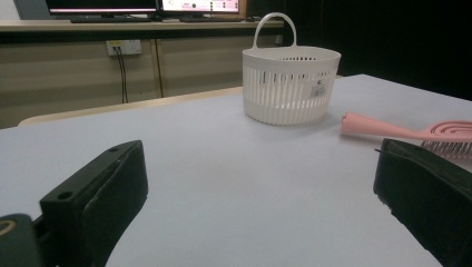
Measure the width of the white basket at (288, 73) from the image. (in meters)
Looks like 0.139 m.
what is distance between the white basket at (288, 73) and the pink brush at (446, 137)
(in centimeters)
Looks like 20.4 cm.
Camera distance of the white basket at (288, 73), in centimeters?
Roughly 32.8 cm from the viewpoint.
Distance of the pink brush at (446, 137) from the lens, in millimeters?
Depth: 286 mm.
